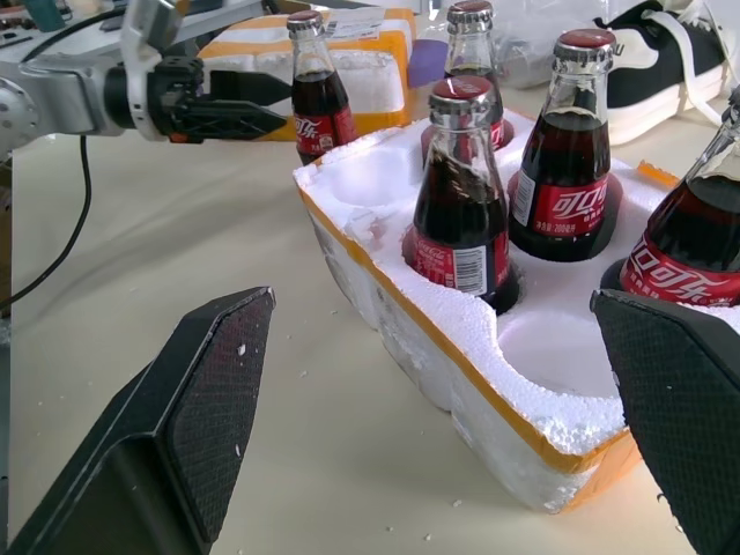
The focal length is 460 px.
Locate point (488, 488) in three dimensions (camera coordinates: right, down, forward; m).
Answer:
(0.066, 0.113, 0.244)

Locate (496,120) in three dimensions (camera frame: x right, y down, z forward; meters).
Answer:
(0.092, -0.110, 0.319)

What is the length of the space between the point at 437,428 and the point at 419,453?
19 mm

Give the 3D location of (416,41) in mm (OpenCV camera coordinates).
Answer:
(70, -322, 617)

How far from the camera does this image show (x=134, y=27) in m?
0.335

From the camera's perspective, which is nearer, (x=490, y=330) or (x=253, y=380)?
(x=253, y=380)

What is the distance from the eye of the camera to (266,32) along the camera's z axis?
1.865 feet

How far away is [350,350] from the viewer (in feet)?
1.056

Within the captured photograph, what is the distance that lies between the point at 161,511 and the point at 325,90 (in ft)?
1.176

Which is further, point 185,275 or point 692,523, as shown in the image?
point 185,275

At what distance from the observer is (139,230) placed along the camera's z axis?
471 mm

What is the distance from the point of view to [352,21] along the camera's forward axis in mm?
581

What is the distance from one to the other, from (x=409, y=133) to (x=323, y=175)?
79 mm

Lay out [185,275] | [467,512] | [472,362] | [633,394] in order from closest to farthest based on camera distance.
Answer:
[633,394], [472,362], [467,512], [185,275]

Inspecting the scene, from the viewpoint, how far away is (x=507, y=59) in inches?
21.70

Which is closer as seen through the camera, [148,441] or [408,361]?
[148,441]

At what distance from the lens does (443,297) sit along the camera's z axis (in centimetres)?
22.2

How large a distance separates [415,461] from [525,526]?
6.4 centimetres

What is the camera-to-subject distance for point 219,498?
0.230ft

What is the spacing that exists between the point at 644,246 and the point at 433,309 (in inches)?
4.21

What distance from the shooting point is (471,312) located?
0.213 m

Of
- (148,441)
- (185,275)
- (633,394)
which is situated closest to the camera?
(148,441)
